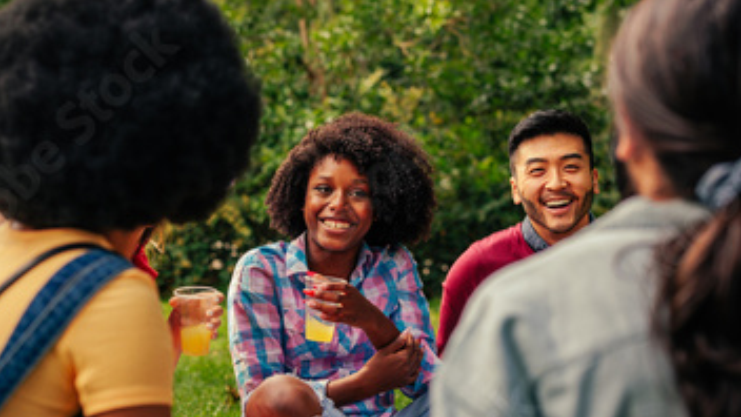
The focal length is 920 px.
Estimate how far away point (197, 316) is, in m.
3.221
